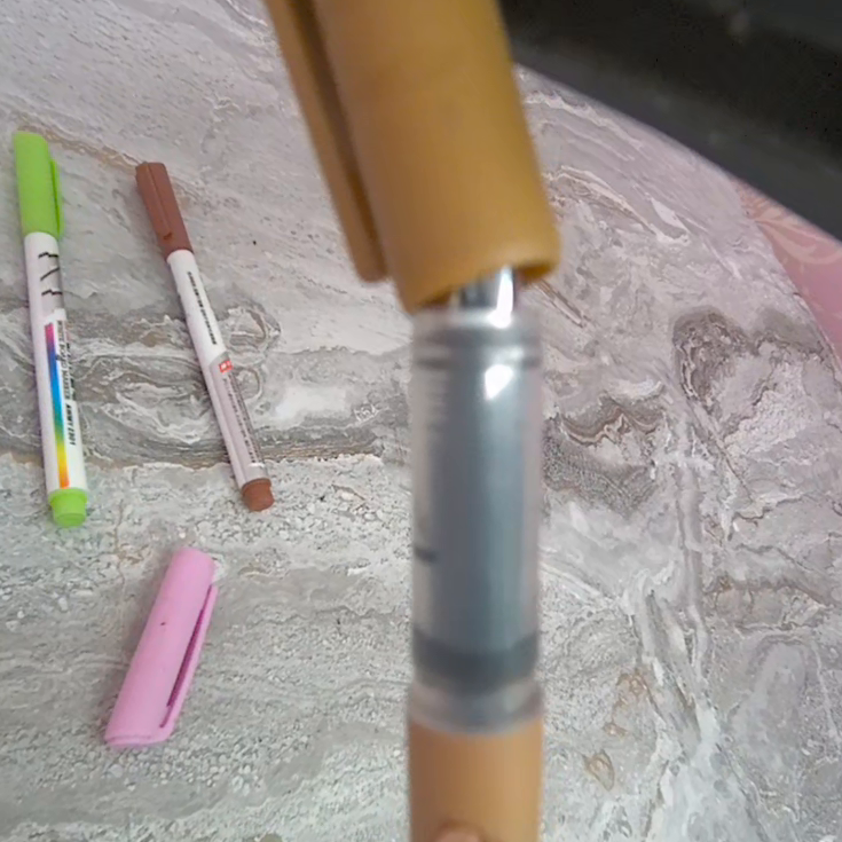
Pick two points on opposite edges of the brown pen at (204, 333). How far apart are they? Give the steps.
Physical span ~ 13.9 cm
Edge pixels: (148, 163), (263, 510)
Span in pixels = sqrt((263 - 148)**2 + (510 - 163)**2) = 366 px
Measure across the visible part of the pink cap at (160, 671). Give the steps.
Physical span ~ 5.6 cm
Edge pixels: (133, 746), (204, 553)
Span in pixels = sqrt((204 - 133)**2 + (746 - 553)**2) = 206 px
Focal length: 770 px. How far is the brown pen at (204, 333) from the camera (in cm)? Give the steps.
Distance from the camera = focal length * physical span / span in pixels = 770 * 13.9 / 366 = 29.2 cm
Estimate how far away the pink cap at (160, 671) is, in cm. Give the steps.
Distance from the camera = focal length * physical span / span in pixels = 770 * 5.6 / 206 = 20.9 cm
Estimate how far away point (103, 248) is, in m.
0.29
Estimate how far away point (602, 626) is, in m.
0.34
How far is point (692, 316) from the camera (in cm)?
52.6
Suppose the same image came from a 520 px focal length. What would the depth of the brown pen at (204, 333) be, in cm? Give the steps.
Distance from the camera = focal length * physical span / span in pixels = 520 * 13.9 / 366 = 19.7 cm
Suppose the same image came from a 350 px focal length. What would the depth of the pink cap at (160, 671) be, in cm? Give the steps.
Distance from the camera = focal length * physical span / span in pixels = 350 * 5.6 / 206 = 9.5 cm
